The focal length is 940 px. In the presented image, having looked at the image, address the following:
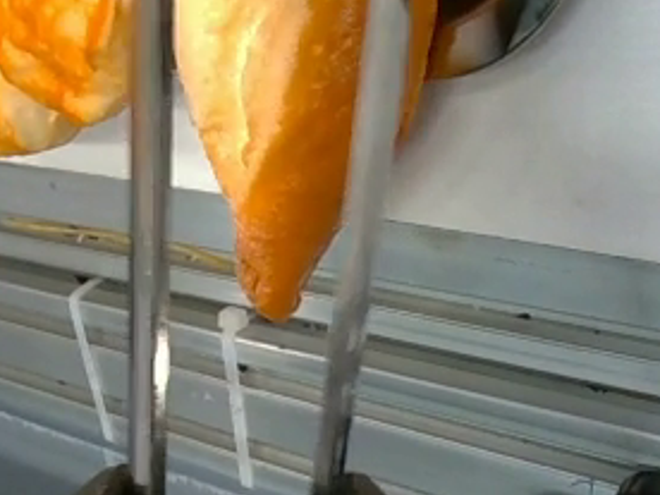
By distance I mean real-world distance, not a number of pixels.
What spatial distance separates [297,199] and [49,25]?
0.07 meters

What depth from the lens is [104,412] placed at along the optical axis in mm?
354

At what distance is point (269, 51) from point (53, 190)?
177 millimetres

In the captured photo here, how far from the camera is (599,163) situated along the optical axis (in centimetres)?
21.4

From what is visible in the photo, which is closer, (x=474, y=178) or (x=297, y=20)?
(x=297, y=20)

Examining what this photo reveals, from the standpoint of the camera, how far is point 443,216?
0.787 ft

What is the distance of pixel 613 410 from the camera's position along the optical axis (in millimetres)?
248

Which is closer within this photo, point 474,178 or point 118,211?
point 474,178

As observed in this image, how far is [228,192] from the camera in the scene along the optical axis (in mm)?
209

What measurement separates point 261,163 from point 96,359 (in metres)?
0.17

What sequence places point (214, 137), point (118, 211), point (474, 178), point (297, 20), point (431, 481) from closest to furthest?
point (297, 20) → point (214, 137) → point (474, 178) → point (431, 481) → point (118, 211)

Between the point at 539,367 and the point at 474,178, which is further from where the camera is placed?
the point at 539,367

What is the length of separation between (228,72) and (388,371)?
11.6cm

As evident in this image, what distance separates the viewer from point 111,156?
294mm

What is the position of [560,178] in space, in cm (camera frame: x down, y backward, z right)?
(-1.5, -22.0, 5.2)

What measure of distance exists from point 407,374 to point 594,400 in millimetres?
53

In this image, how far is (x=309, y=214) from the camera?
0.685ft

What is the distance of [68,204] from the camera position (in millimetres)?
339

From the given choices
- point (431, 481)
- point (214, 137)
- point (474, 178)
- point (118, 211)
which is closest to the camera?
point (214, 137)

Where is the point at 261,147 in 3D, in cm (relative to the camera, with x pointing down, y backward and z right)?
(-2.0, -19.7, -1.4)

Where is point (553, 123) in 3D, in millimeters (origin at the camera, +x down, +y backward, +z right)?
(-27, -217, 49)

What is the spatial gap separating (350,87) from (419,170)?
5.5 cm

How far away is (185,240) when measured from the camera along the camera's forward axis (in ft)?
1.01
